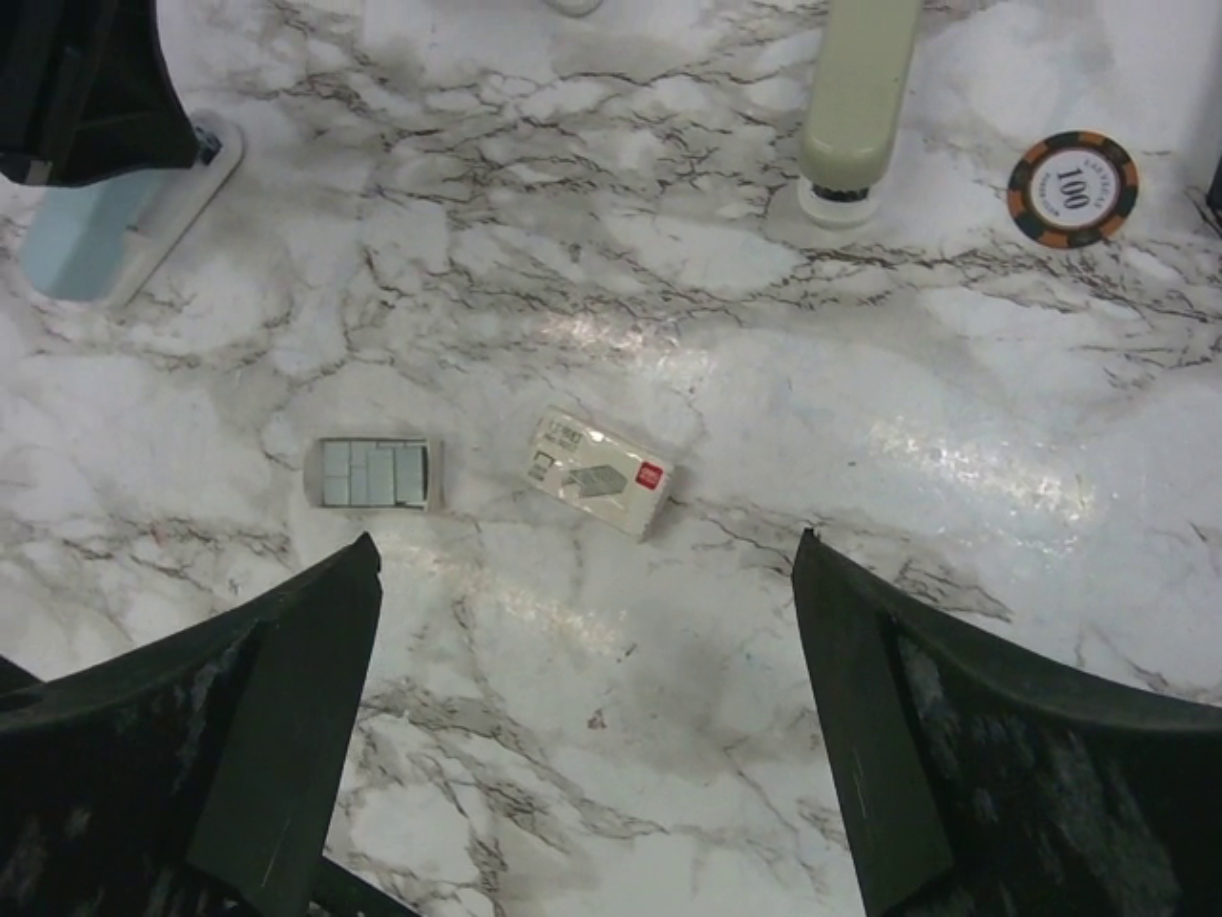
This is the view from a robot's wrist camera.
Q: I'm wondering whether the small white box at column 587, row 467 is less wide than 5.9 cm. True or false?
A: true
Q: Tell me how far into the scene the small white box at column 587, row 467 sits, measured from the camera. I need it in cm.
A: approx. 27.6 cm
